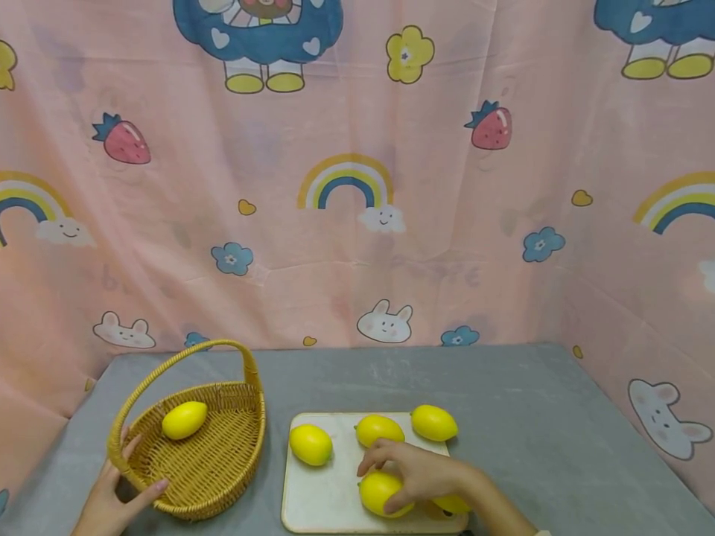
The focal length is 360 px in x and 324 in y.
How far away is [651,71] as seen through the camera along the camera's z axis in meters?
0.548

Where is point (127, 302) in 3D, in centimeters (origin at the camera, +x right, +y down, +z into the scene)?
(-46.9, 7.8, 69.1)

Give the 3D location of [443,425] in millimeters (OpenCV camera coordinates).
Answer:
(137, 283, 600)

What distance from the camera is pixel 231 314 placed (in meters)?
0.742

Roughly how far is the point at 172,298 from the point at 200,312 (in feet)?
0.215

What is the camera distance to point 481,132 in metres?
0.635

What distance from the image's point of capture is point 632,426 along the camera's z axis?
662mm

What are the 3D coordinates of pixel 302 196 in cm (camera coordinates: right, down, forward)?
(-10.3, -14.7, 66.0)

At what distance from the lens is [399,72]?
22.51 inches

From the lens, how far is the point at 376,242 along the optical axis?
722 mm

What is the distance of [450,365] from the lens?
0.776m

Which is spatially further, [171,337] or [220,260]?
[171,337]

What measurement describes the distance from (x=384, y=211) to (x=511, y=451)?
49.6cm

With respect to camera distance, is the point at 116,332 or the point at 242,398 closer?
the point at 242,398

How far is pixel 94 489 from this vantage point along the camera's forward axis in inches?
17.53

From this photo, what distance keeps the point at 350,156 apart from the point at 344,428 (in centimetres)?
52.7

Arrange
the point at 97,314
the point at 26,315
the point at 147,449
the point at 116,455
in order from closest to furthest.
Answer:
the point at 116,455
the point at 26,315
the point at 147,449
the point at 97,314

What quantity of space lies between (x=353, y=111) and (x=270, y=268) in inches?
13.84

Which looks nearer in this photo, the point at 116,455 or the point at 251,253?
the point at 116,455

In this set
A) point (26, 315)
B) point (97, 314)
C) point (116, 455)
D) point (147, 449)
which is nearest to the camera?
point (116, 455)

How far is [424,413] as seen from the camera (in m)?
0.615

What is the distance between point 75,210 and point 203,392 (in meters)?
0.423

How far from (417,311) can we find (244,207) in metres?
0.434
